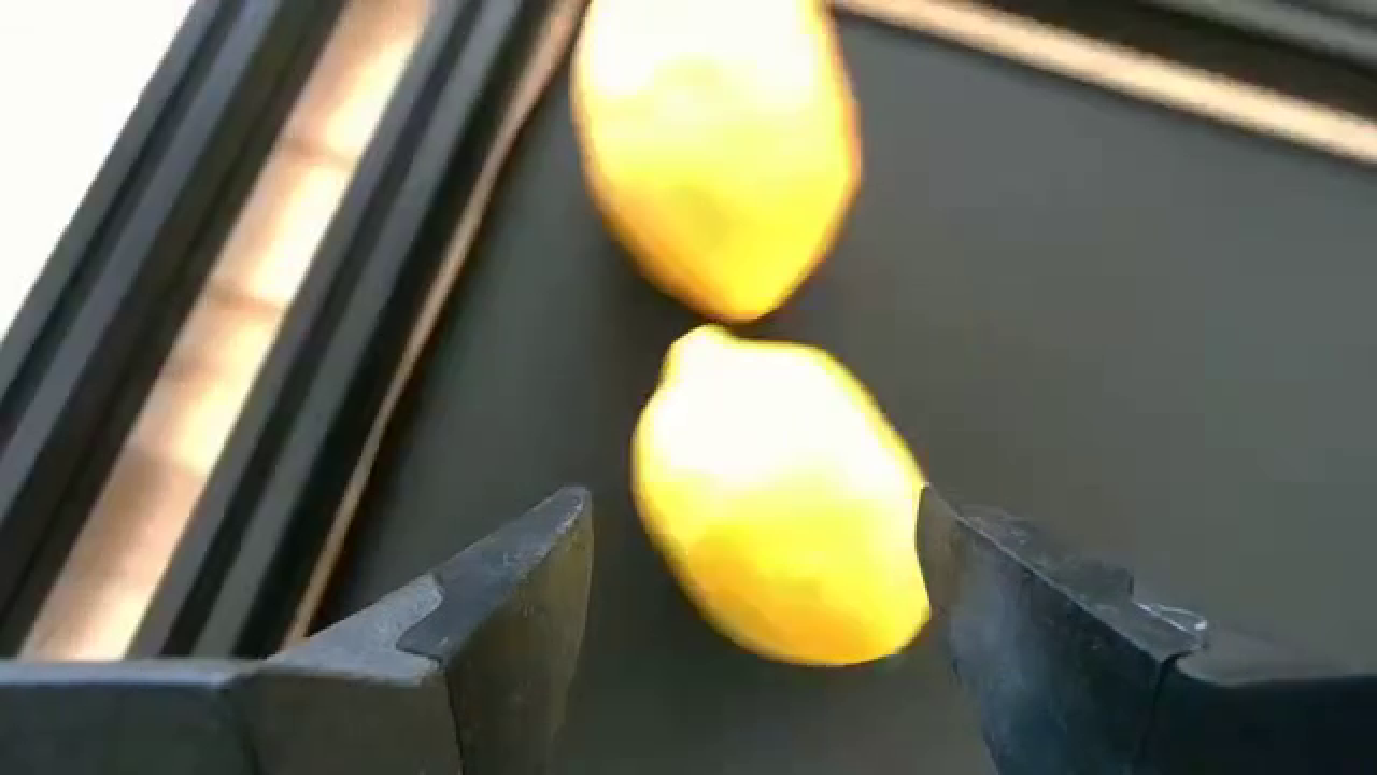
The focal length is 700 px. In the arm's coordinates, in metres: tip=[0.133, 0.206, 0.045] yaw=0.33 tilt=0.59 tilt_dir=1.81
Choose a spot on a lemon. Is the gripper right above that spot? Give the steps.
Lemon: at (779, 524)
Going straight down, the gripper lands at: (747, 521)
Error right in the image ≈ 0.006 m
Error up in the image ≈ -0.001 m
Image right, in the arm's axes = (cos(yaw), sin(yaw)) = (cos(0.33), sin(0.33)) = (0.946, 0.324)
Image up, in the arm's axes = (-sin(yaw), cos(yaw)) = (-0.324, 0.946)
Move = error right · image right + error up · image up = 0.006 · (0.946, 0.324) + (-0.001) · (-0.324, 0.946) = (0.006, 0.001) m
New position = tip + move = (0.133, 0.206) + (0.006, 0.001) = (0.139, 0.207) m
Distance to move = √(0.006² + 0.001²) = 0.006 m
Lined up (within 0.02 m)? 0.006 < 0.02, so yes
